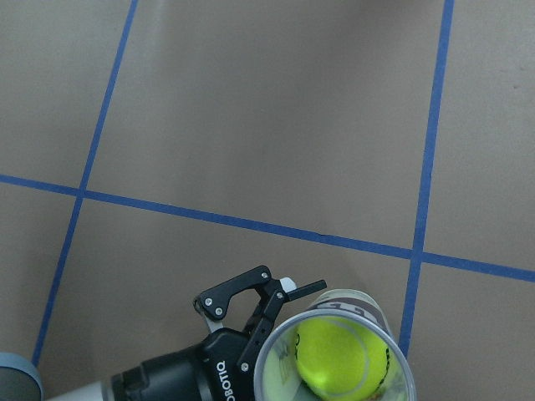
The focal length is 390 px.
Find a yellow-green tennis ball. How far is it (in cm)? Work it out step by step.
Position in the image: (343, 357)
Endpoints: (296, 358), (388, 358)
Size in the image = 388 - 296 = 92 px
Actual size ~ 6.1 cm
Distance from the camera = focal length * actual size / size in the image = 390 * 6.1 / 92 = 25.9 cm
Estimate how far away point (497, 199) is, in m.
0.374
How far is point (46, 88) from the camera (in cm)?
52.7
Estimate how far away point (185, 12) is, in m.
0.498
